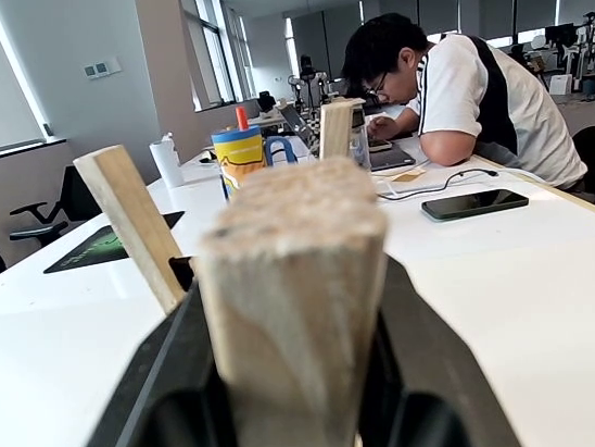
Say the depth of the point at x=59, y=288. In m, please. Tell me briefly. Somewhere near 0.605 m.
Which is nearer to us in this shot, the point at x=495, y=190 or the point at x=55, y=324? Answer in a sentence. The point at x=55, y=324 is closest.
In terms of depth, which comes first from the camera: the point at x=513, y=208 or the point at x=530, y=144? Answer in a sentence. The point at x=513, y=208 is the nearer one.
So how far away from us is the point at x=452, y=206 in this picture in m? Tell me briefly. 0.588 m.
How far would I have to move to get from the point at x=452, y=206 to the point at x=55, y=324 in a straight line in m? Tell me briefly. About 0.670 m, straight-line.
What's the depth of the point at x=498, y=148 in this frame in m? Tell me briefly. About 0.937 m from the camera.
